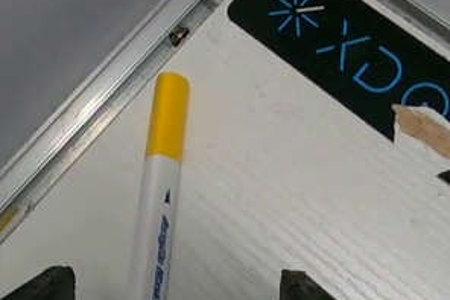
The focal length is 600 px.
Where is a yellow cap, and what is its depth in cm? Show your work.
Location: (167, 122)
Edge pixels: (164, 154), (174, 74)
Size in the image = √((174 − 164)² + (154 − 74)²) = 81 px
True size ≈ 2.9 cm
Depth = focal length × true size ÷ size in the image = 600 × 2.9 ÷ 81 = 21.5 cm
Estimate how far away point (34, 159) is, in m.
0.247
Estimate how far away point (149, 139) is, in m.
0.211
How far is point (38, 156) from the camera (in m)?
0.247
